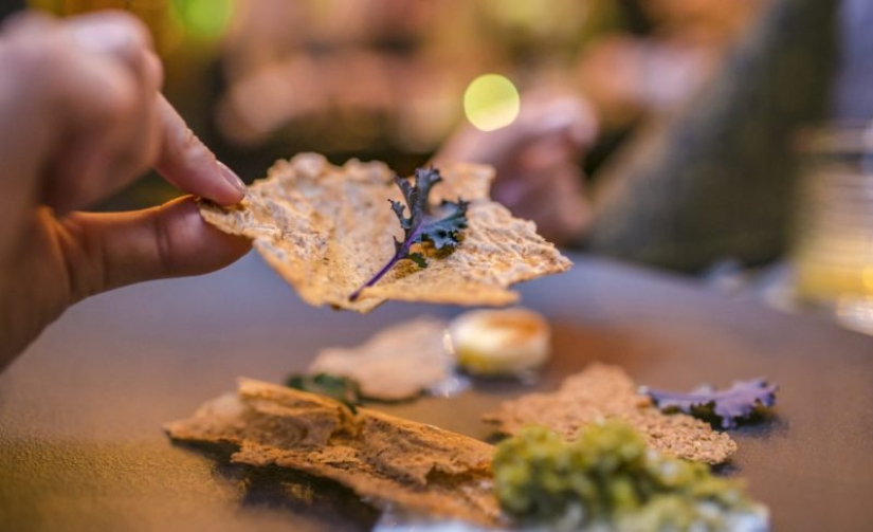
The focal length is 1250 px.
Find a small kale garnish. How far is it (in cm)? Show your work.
Pixel: (719, 400)
Edge pixels: (642, 392), (775, 398)
Apparent size = √((775 - 642)² + (398 - 392)²) = 133 px
Actual size ≈ 4.6 cm
Distance = focal length × actual size / apparent size = 1250 × 4.6 / 133 = 43.2 cm
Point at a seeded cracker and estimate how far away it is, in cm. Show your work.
Pixel: (363, 230)
Edge pixels: (201, 207), (569, 264)
Apparent size = √((569 - 201)² + (264 - 207)²) = 372 px
Actual size ≈ 12.0 cm
Distance = focal length × actual size / apparent size = 1250 × 12.0 / 372 = 40.3 cm
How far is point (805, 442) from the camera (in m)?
0.408
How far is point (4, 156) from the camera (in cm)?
31.9
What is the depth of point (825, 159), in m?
0.638
